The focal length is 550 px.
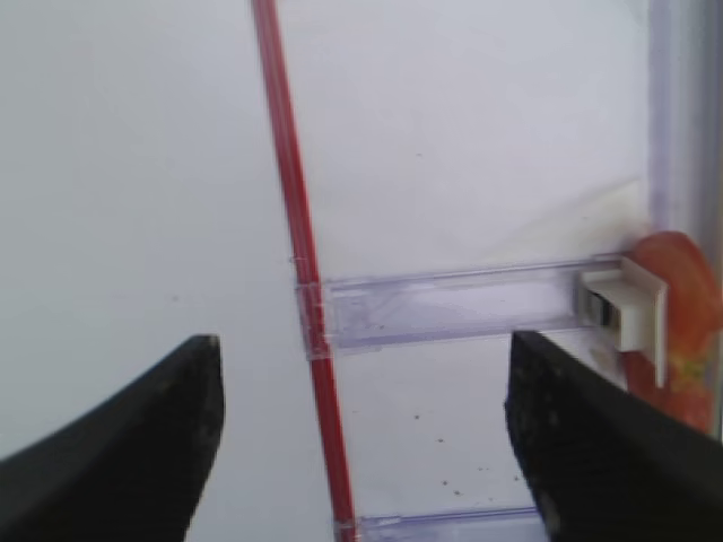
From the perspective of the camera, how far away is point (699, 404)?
8.62 inches

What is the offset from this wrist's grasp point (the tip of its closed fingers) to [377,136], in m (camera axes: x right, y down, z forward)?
(0.006, -0.077, 0.126)

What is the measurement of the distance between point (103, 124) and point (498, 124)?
0.574ft

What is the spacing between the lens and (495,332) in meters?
0.273

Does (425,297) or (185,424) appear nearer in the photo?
(185,424)

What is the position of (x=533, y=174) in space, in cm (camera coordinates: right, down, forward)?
(7.7, -3.2, 25.2)

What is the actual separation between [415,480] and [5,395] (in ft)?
0.714

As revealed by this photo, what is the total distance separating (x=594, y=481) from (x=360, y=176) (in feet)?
0.610

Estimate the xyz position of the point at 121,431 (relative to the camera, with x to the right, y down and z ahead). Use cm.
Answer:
(-3.4, 2.6, 7.9)

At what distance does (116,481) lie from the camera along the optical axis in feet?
0.239

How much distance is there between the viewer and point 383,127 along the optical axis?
0.807 ft

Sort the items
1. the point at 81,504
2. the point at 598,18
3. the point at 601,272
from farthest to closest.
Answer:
the point at 601,272, the point at 598,18, the point at 81,504

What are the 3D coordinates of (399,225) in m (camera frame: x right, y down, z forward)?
(0.017, -0.009, 0.258)

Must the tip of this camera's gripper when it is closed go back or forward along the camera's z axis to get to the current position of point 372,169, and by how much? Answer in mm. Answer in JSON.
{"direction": "forward", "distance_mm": 130}

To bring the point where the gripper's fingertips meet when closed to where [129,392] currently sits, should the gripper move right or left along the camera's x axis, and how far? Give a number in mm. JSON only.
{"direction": "left", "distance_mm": 39}

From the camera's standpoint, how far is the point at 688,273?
0.207 m

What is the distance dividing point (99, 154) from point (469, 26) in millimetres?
171

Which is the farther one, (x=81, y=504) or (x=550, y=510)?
(x=550, y=510)

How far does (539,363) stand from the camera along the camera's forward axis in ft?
0.333

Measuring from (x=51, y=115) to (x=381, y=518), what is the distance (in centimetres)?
26.1

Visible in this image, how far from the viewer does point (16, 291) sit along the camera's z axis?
27.0cm

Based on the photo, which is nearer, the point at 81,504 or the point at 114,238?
the point at 81,504

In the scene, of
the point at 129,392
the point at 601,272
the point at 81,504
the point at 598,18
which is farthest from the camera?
the point at 601,272

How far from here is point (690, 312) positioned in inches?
8.21

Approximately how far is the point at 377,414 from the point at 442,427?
34 millimetres

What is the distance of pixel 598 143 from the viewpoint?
24.7cm

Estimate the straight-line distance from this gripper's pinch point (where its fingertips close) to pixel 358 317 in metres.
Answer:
0.151
